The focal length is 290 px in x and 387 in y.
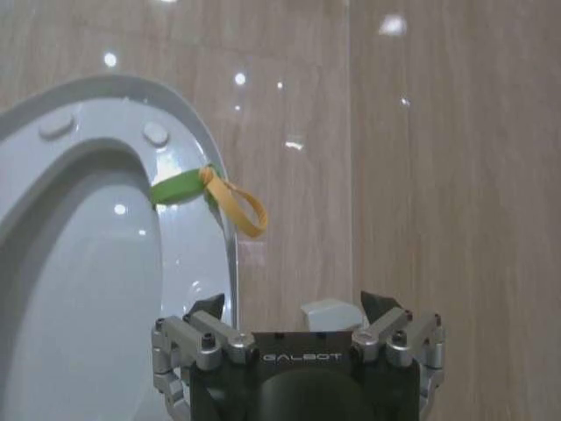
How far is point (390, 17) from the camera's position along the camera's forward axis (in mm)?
615

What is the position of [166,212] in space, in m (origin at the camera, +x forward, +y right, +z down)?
(0.369, -0.152, -0.002)

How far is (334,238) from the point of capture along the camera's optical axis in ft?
2.403

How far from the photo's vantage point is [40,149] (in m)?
0.382

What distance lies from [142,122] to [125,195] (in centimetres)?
8.6

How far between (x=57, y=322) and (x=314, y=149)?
1.945ft

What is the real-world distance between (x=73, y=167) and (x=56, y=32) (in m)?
0.468

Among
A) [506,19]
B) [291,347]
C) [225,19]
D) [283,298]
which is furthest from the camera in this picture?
[225,19]

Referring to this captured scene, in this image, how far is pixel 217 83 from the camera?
2.417 feet

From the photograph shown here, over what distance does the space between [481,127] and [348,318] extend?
33.9 cm

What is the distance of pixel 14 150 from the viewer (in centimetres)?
37.5

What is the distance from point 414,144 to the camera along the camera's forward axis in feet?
1.675

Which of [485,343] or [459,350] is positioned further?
[459,350]

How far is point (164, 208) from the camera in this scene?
0.372m

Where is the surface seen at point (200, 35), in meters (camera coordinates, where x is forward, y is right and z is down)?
(0.748, -0.218, -0.357)

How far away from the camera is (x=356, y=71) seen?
2.538 ft

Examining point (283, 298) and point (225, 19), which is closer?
point (283, 298)

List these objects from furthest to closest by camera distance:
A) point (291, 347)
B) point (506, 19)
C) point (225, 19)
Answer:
point (225, 19) > point (506, 19) > point (291, 347)

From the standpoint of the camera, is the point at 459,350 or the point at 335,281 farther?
the point at 335,281

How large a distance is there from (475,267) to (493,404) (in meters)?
0.122

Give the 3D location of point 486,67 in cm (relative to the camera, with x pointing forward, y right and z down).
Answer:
(36.7, 26.8, -14.4)

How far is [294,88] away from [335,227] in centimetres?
30.5

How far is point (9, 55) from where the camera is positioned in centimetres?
65.9
